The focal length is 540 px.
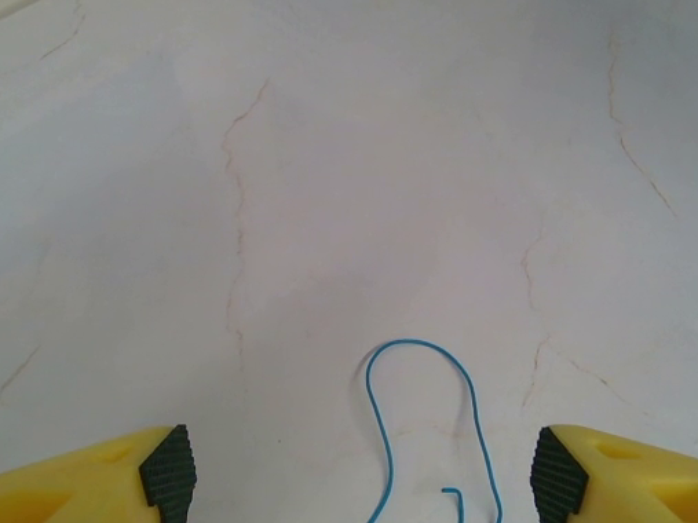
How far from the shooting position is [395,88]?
0.382 meters

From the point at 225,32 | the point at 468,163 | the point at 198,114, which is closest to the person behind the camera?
the point at 468,163

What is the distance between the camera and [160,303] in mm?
299

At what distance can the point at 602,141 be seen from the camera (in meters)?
0.354

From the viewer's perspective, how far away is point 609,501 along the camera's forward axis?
68 mm

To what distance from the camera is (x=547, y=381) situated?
272 mm

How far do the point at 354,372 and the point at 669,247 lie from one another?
7.79 inches

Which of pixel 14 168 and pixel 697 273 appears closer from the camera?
pixel 697 273

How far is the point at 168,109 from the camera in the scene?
0.376 m

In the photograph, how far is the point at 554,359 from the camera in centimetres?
27.8

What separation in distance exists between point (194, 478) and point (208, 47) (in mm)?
378

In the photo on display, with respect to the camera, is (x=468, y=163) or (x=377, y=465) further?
(x=468, y=163)

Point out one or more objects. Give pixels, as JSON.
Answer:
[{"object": "blue wire", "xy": [388, 454]}]

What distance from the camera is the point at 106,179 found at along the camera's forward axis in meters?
0.344

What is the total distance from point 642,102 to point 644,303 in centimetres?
16.0

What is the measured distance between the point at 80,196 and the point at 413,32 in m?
0.268

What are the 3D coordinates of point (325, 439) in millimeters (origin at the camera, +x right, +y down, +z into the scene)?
(-11, 85, 260)

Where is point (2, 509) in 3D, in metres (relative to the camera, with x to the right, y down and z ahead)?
(-0.044, 0.032, 0.069)
